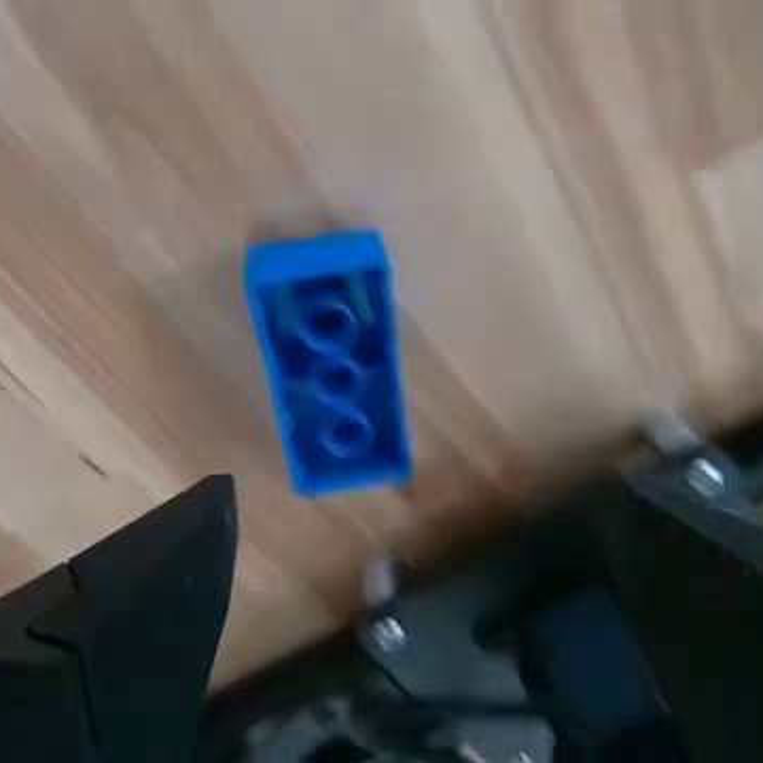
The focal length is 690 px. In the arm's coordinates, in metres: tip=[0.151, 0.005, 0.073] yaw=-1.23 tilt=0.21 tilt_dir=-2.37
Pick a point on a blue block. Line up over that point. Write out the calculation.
Blue block: at (318, 278)
Spot straight below the gripper: (383, 320)
Gap right in the picture ~ -0.016 m
Gap up in the picture ~ 0.010 m
Picture right, in the arm's axes = (cos(yaw), sin(yaw)) = (cos(-1.23), sin(-1.23)) = (0.334, -0.942)
Picture up, in the arm's axes = (-sin(yaw), cos(yaw)) = (0.942, 0.334)
Move = gap right * picture right + gap up * picture up = -0.016 * (0.334, -0.942) + 0.010 * (0.942, 0.334) = (0.004, 0.018) m
Goal = tip + move = (0.151, 0.005) + (0.004, 0.018) = (0.155, 0.023) m
Distance to move = sqrt(0.004**2 + 0.018**2) = 0.018 m
Lined up to begin with (within 0.02 m)? 0.018 < 0.02, so yes
